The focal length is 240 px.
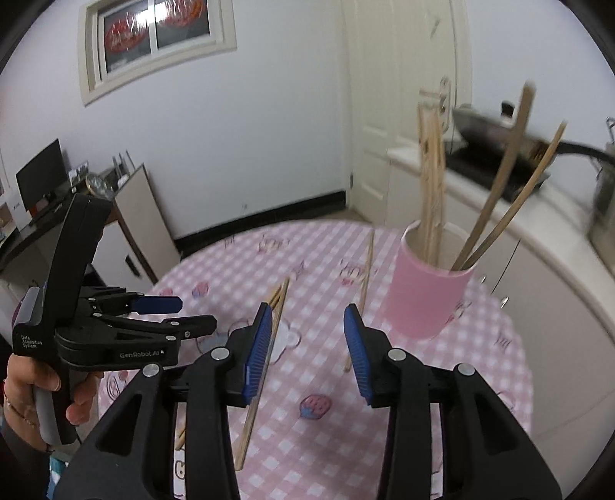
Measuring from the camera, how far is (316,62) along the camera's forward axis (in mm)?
1194

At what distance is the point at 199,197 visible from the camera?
146.2 cm

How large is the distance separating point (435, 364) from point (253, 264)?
29.0 centimetres

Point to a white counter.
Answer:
[531, 215]

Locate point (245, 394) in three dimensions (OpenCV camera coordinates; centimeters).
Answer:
(-1.9, 4.5, 6.3)

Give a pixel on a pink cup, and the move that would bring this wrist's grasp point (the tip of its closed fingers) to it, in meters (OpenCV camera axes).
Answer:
[427,296], offset (0.108, 0.005, 0.062)

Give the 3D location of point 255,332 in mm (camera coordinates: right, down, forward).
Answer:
(-21, 34, 94)

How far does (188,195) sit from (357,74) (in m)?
1.347

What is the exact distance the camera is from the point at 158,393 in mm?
54

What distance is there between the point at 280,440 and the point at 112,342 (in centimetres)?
16.7

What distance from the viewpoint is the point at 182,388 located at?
2.37 inches

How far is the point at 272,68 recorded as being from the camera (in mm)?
1144

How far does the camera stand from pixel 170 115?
109.1cm

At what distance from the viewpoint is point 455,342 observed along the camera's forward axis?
222mm

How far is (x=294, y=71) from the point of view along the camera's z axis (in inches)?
47.12

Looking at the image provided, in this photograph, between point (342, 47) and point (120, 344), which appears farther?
point (342, 47)

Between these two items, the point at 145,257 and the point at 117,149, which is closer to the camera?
the point at 145,257

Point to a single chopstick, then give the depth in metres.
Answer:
(365, 277), 0.315 metres

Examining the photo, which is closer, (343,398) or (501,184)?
(501,184)

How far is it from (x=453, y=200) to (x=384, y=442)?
0.432m

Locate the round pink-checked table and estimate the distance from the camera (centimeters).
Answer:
(315, 454), 15.4 centimeters
